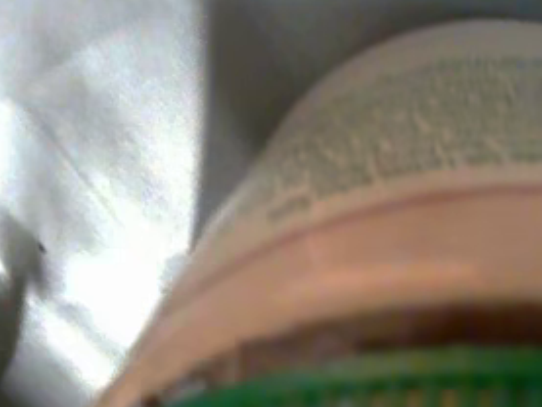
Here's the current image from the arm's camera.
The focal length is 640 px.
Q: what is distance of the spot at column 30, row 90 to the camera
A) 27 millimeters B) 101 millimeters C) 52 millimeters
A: B
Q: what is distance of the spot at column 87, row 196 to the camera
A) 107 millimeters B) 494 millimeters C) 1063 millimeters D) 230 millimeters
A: A
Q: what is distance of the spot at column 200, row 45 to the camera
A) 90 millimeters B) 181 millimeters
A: A
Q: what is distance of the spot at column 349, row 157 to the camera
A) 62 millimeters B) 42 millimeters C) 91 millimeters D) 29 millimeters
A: A
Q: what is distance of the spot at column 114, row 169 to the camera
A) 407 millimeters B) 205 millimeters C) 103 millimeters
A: C
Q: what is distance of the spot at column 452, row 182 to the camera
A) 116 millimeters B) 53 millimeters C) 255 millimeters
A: B
